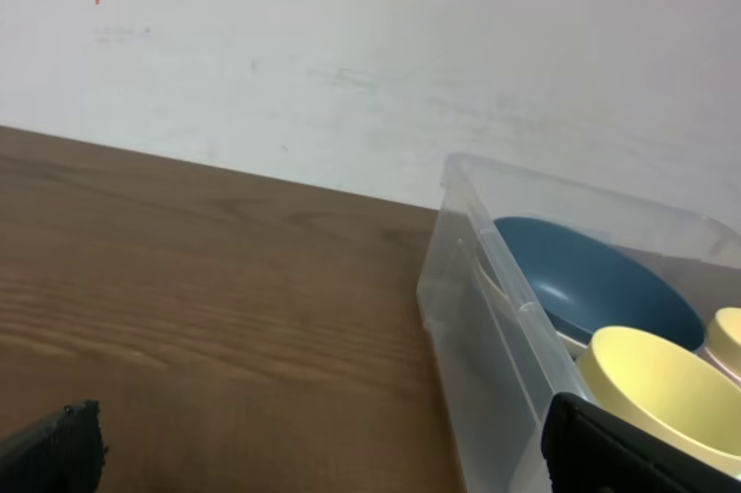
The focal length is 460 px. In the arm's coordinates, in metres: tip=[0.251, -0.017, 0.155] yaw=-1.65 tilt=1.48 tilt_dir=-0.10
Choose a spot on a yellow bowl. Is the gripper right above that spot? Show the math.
Yellow bowl: at (736, 329)
Where the gripper would land: below the picture
Gap right in the picture ≈ 0.300 m
Gap up in the picture ≈ 0.170 m
Picture right, in the arm's axes = (cos(yaw), sin(yaw)) = (cos(-1.65), sin(-1.65)) = (-0.079, -0.997)
Picture up, in the arm's axes = (-sin(yaw), cos(yaw)) = (0.997, -0.079)
Move = gap right × picture right + gap up × picture up = 0.300 × (-0.079, -0.997) + 0.170 × (0.997, -0.079) = (0.146, -0.313) m
New position = tip + move = (0.251, -0.017) + (0.146, -0.313) = (0.397, -0.330) m
Length of the move = √(0.146² + (-0.313)²) = 0.345 m
Lined up (within 0.02 m)? 0.345 ≥ 0.02, so no
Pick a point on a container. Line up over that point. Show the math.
Container: at (505, 364)
Where the gripper would land: below the picture
Gap right in the picture ≈ 0.122 m
Gap up in the picture ≈ 0.115 m
Picture right, in the arm's axes = (cos(yaw), sin(yaw)) = (cos(-1.65), sin(-1.65)) = (-0.079, -0.997)
Picture up, in the arm's axes = (-sin(yaw), cos(yaw)) = (0.997, -0.079)
Move = gap right × picture right + gap up × picture up = 0.122 × (-0.079, -0.997) + 0.115 × (0.997, -0.079) = (0.105, -0.131) m
New position = tip + move = (0.251, -0.017) + (0.105, -0.131) = (0.356, -0.148) m
Length of the move = √(0.105² + (-0.131)²) = 0.168 m
Lined up before the move (within 0.02 m)? 0.168 ≥ 0.02, so no
